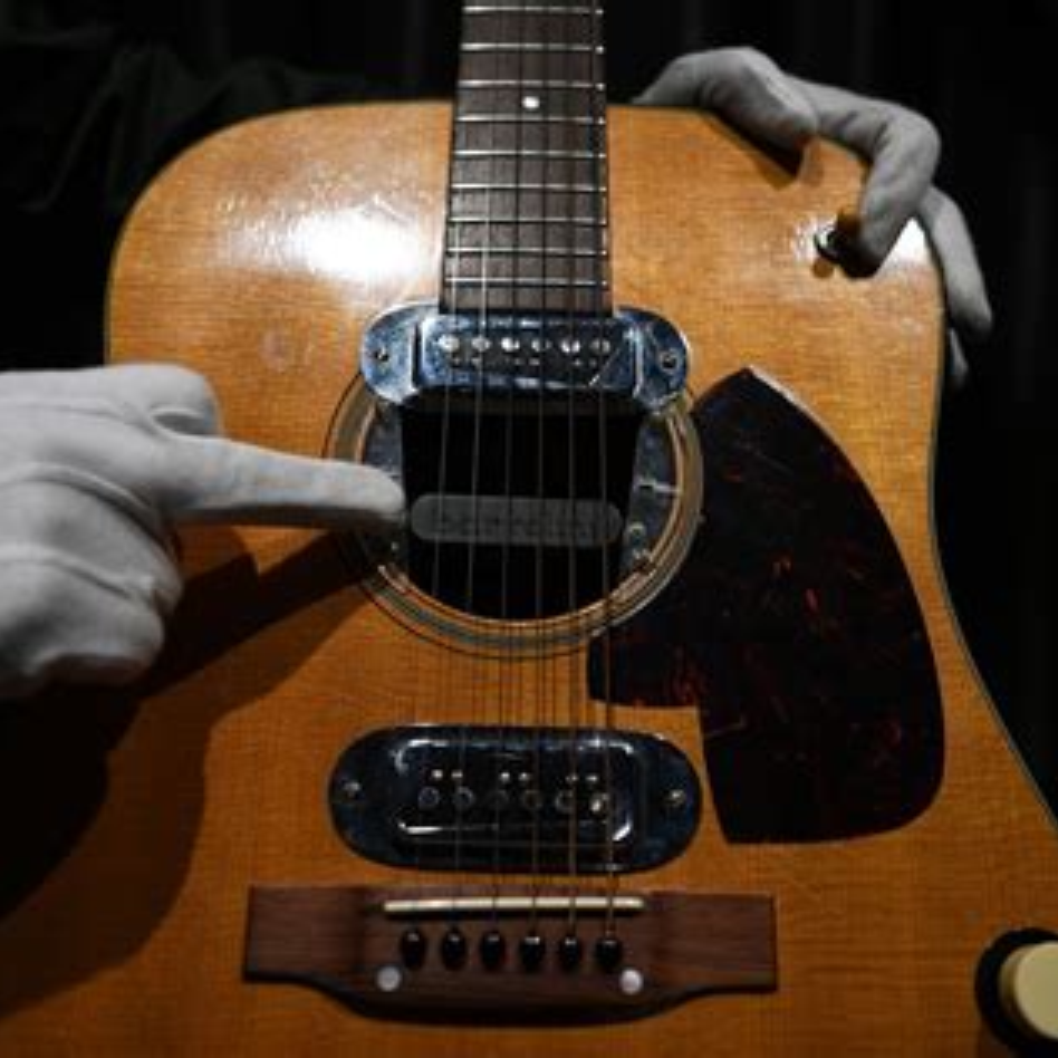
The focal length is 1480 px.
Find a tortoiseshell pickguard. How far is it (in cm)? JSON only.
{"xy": [788, 634], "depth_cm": 45.5}
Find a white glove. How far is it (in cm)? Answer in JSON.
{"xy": [865, 135], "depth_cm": 54.5}
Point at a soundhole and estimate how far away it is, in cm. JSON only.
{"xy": [523, 513], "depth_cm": 47.8}
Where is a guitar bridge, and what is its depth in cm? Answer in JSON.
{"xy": [507, 949], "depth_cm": 41.2}
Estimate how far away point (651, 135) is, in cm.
53.0
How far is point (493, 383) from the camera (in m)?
0.478
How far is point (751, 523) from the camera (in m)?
0.468
